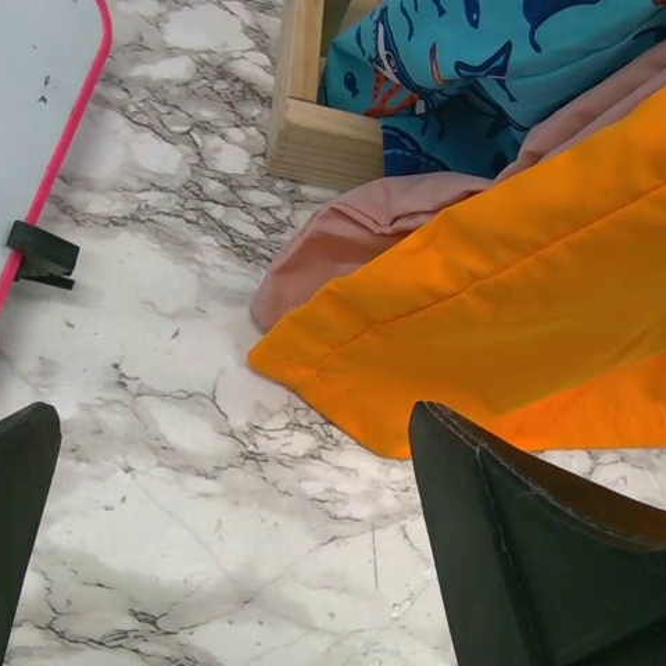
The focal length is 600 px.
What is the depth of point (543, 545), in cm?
8.2
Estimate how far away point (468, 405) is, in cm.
29.9
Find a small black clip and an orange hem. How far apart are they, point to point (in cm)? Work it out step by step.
Small black clip: pixel (43, 255), depth: about 27.3 cm
Orange hem: pixel (616, 236), depth: about 17.1 cm
Gap across the image: about 20.2 cm
Depth gap = 27.3 - 17.1 = 10.2 cm
Total distance = sqrt(gap across the image^2 + depth gap^2) = sqrt(20.2^2 + 10.2^2) = 22.6 cm
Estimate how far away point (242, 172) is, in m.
0.365
